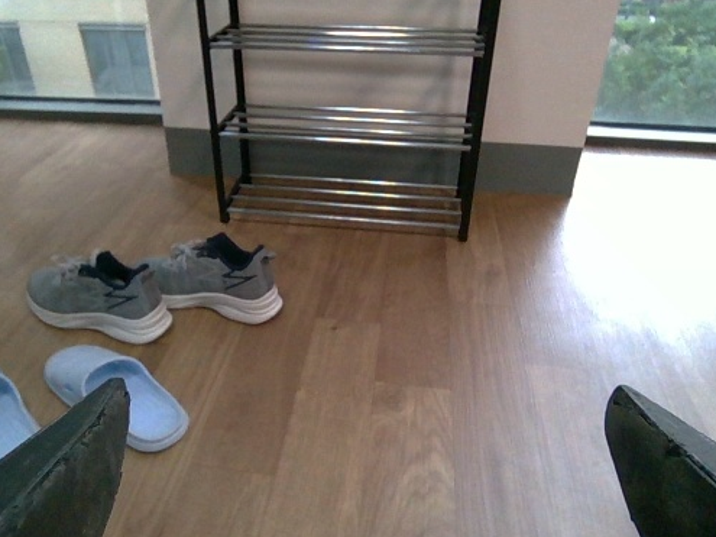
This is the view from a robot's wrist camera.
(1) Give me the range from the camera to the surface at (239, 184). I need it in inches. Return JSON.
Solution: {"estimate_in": 52.0}
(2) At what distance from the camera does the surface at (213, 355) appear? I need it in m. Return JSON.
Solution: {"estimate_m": 0.858}
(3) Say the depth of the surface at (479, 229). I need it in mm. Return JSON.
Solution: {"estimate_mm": 1212}
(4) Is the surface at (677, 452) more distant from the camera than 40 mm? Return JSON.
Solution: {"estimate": true}
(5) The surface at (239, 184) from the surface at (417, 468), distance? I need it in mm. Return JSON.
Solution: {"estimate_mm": 833}
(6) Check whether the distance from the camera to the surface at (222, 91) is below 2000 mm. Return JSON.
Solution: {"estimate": true}
